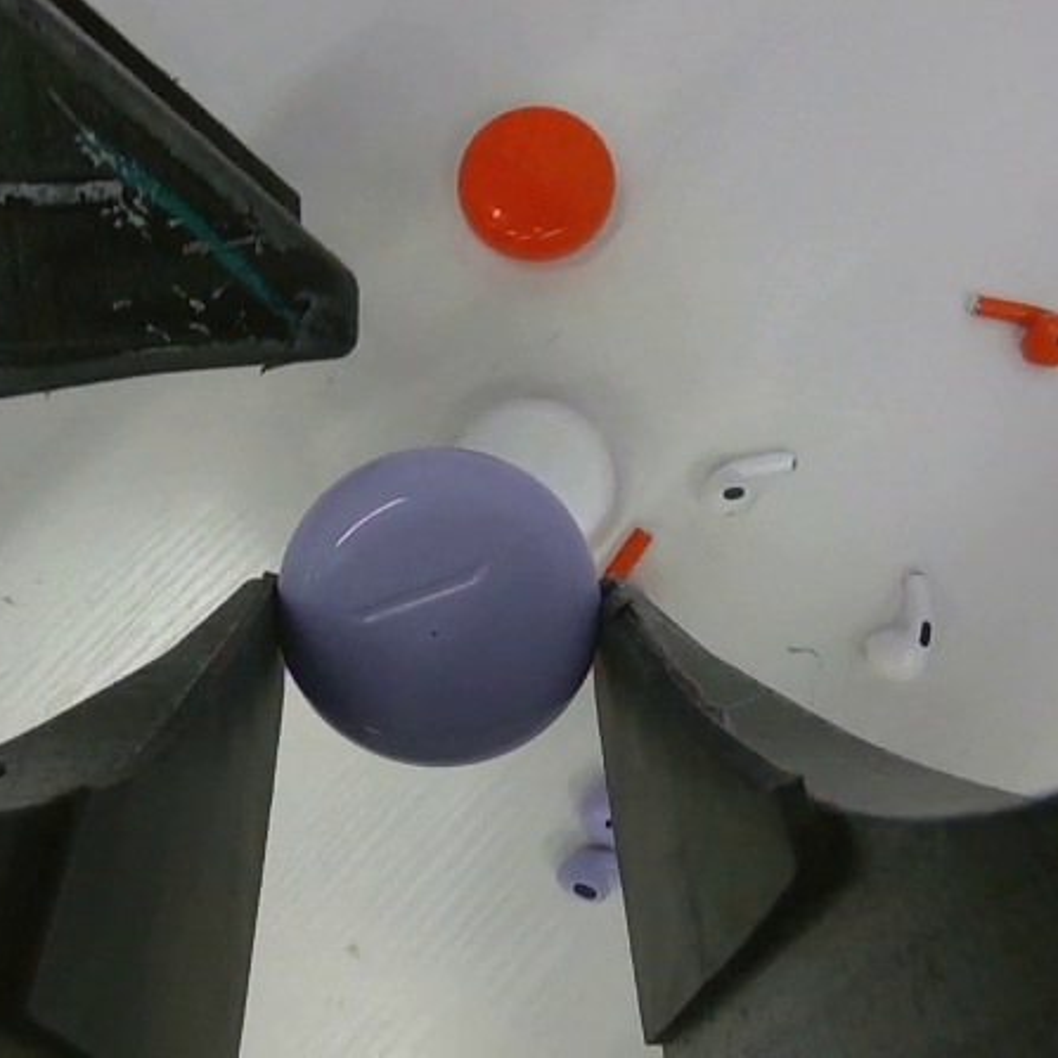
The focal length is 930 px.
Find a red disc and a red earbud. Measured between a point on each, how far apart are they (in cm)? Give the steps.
Red disc: pixel (536, 169), depth ≈ 28.1 cm
Red earbud: pixel (1052, 334), depth ≈ 27.6 cm
Difference across the image ≈ 16.4 cm
Depth difference = 28.1 - 27.6 = 0.5 cm
Distance = √(difference across the image² + depth difference²) = √(16.4² + 0.5²) = 16.4 cm
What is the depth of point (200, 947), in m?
0.094
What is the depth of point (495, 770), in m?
0.273
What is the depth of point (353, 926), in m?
0.268
